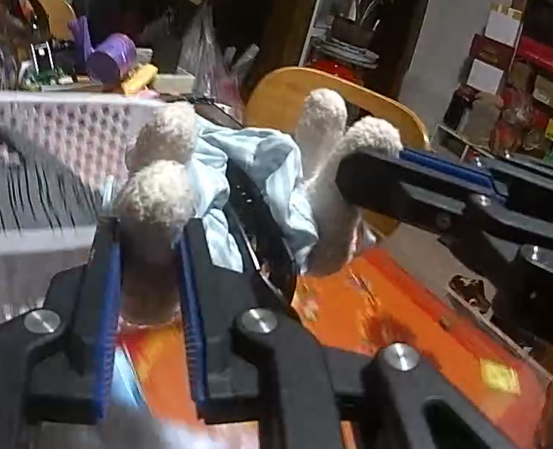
What's the length of the vector from the light blue garment at pixel (x=276, y=167) to the point at pixel (x=1, y=192)? I need it in cm.
24.1 centimetres

Please estimate how far the spot at pixel (x=130, y=435) lies from the spot at pixel (x=330, y=200). I need it in cm.
18.4 centimetres

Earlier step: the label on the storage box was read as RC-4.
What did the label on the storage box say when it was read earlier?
It said RC-4.

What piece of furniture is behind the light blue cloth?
A yellowish-brown chair with a rounded back is behind the cloth.

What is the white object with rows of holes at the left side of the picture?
It looks like a white plastic basket.

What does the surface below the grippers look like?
It is a bright orange-red surface with a pattern on it.

How far is the point at pixel (x=1, y=192) from where the picture was taken? I need it in cm.
29.5 centimetres

